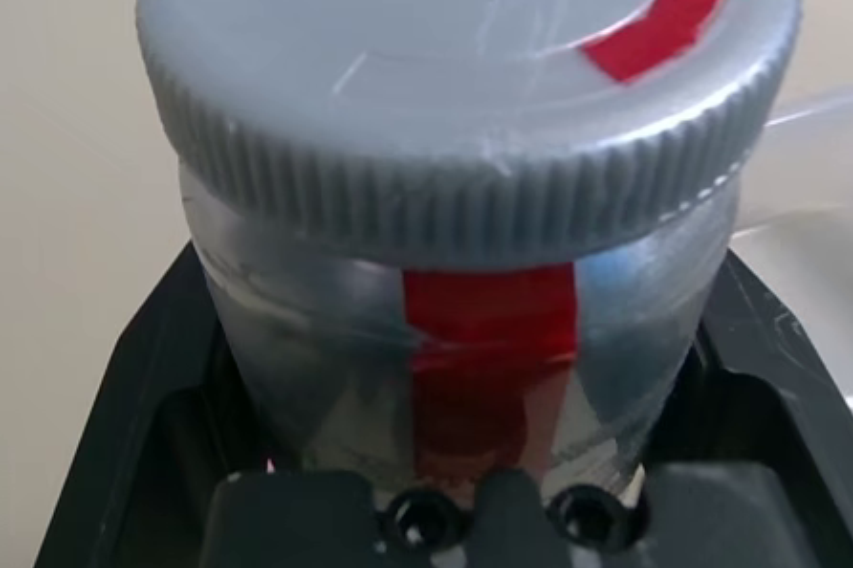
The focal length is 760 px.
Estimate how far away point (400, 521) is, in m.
0.061
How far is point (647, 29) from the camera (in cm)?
6.0
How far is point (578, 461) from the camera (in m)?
0.079
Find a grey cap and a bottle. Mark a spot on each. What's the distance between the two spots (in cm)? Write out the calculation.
Grey cap: pixel (435, 50), depth ≈ 5.9 cm
Bottle: pixel (465, 73), depth ≈ 5.7 cm
Difference in the image plane ≈ 0.3 cm
Depth difference = 5.9 - 5.7 = 0.2 cm
Straight-line distance = sqrt(difference in the image plane^2 + depth difference^2) = sqrt(0.3^2 + 0.2^2) = 0.4 cm
